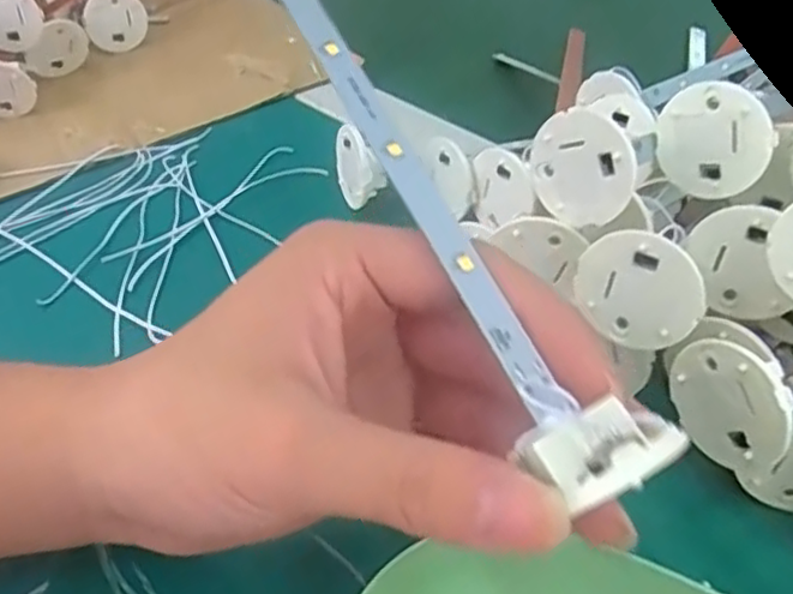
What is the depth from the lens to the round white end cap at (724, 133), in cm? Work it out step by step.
Edge pixels: (656, 140), (776, 140)
Actual size across the line of sight ≈ 4.1 cm
Size in pixels = 776 - 656 = 120 px
Focal length ≈ 760 px
Depth = focal length * actual size / size in pixels = 760 * 4.1 / 120 = 26.0 cm
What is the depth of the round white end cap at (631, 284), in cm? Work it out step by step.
Edge pixels: (573, 290), (705, 290)
Actual size across the line of sight ≈ 4.2 cm
Size in pixels = 705 - 573 = 132 px
Depth = focal length * actual size / size in pixels = 760 * 4.2 / 132 = 24.2 cm
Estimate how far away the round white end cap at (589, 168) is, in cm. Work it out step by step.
Edge pixels: (582, 107), (582, 229)
Actual size across the line of sight ≈ 4.1 cm
Size in pixels = 229 - 107 = 122 px
Depth = focal length * actual size / size in pixels = 760 * 4.1 / 122 = 25.5 cm
